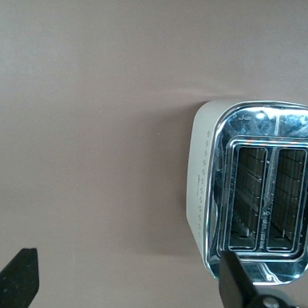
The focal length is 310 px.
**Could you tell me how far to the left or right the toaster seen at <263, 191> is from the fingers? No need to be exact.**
Right 160 millimeters.

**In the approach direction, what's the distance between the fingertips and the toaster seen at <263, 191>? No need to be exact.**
242 millimeters.

